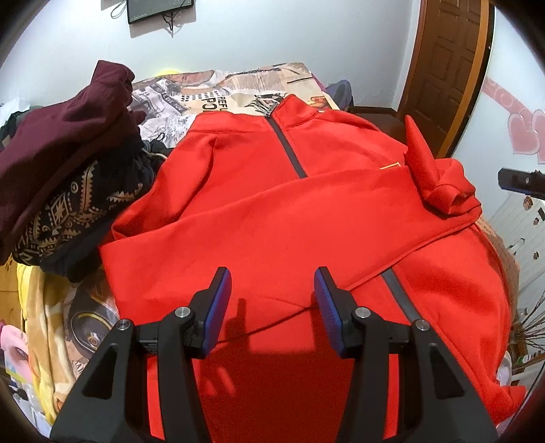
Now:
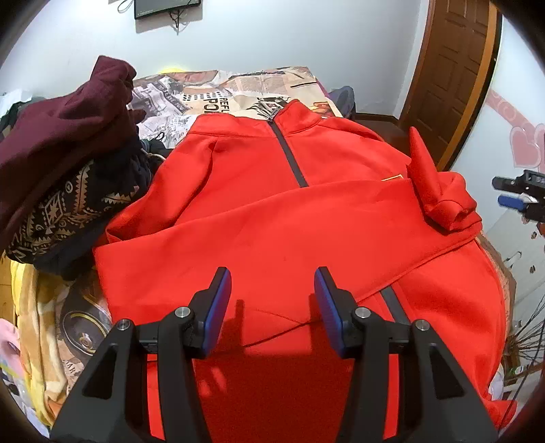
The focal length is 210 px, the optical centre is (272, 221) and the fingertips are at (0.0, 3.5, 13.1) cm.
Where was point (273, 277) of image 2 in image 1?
[275, 265]
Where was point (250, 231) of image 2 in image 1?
[251, 222]
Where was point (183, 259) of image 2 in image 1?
[187, 252]
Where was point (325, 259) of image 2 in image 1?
[325, 247]
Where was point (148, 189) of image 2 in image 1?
[151, 186]
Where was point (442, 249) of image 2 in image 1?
[442, 232]
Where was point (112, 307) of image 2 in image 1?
[119, 303]
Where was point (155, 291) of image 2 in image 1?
[161, 285]
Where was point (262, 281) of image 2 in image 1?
[264, 270]
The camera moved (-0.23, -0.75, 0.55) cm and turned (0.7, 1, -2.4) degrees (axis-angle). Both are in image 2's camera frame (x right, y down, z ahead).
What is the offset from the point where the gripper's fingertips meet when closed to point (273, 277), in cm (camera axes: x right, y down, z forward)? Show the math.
Same point in image 1: (275, 265)
Lens distortion: small
With the camera's turn undone = (275, 265) rotated by (-0.7, -1, 2.4) degrees = (269, 268)
Parallax in y = 268 - 277 = -9 px, too small to triangulate
Estimated depth ≈ 17.2 cm
Right of the camera = (x - centre x) · depth / focal length = (273 - 272) · 17.2 / 210 = 0.1 cm
Down from the camera = (y - centre y) · depth / focal length = (277 - 221) · 17.2 / 210 = 4.6 cm
From the fingertips = (right, down, depth) - fingertips = (0.1, 4.6, 17.2) - (0.0, 3.5, 13.1) = (0.1, 1.1, 4.1) cm
Would closing now pinch that exact spot? no
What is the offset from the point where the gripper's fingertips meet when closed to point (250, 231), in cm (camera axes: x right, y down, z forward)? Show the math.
Same point in image 1: (251, 222)
Lens distortion: small
With the camera's turn undone = (251, 222) rotated by (-0.7, -1, 2.4) degrees = (247, 224)
Parallax in y = 224 - 231 = -7 px, too small to triangulate
Estimated depth ≈ 21.0 cm
Right of the camera = (x - centre x) · depth / focal length = (250 - 272) · 21.0 / 210 = -2.2 cm
Down from the camera = (y - centre y) · depth / focal length = (231 - 221) · 21.0 / 210 = 1.0 cm
From the fingertips = (right, down, depth) - fingertips = (-2.2, 1.0, 21.0) - (0.0, 3.5, 13.1) = (-2.2, -2.5, 7.9) cm
Would closing now pinch that exact spot? no
